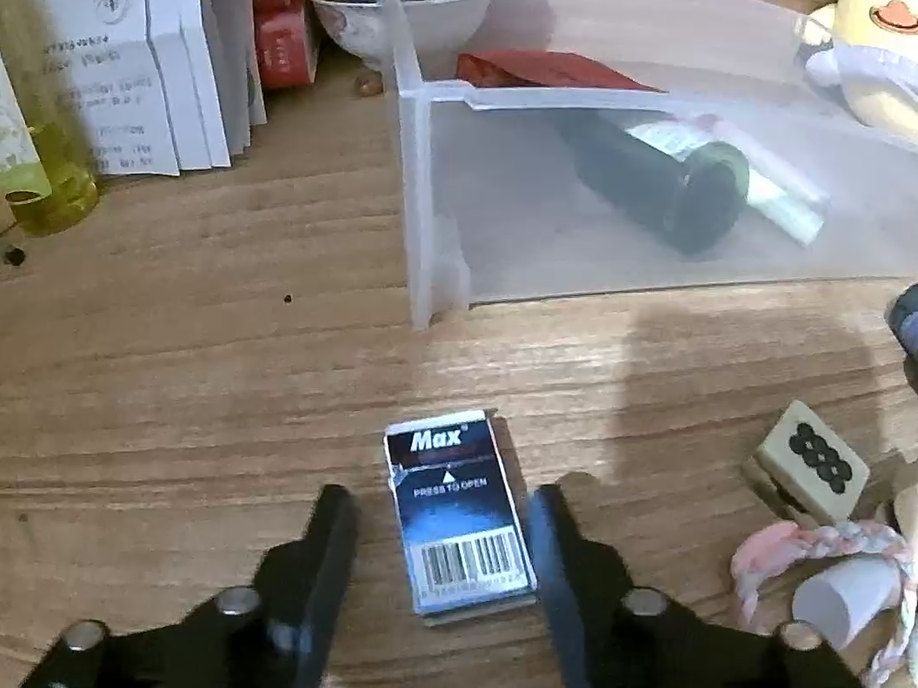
- 0.01 m of clearance, enough for the small blue box at (455, 508)? Answer yes or no.
- No.
